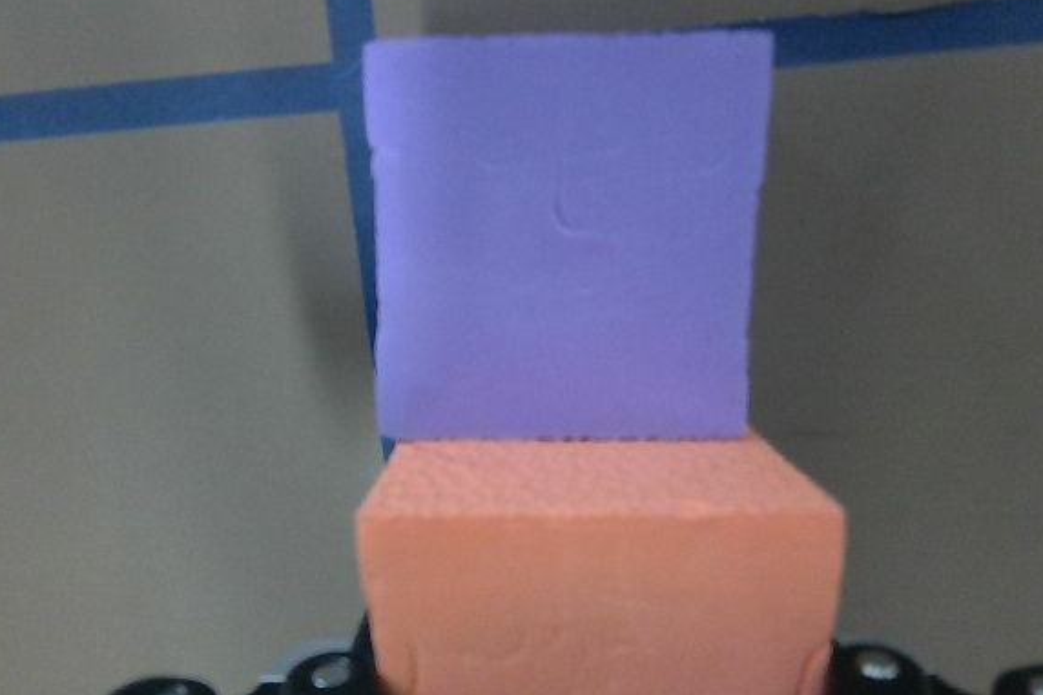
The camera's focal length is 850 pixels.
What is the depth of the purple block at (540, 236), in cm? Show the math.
Physical size ≈ 5.6 cm
Endpoints: (377, 237), (756, 235)
Size in the image = √((756 − 377)² + (237 − 235)²) = 379 px
Distance from the camera = focal length × physical size / size in the image = 850 × 5.6 / 379 = 12.6 cm
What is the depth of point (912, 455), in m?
0.20
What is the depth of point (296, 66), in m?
0.18
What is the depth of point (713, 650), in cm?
10.5
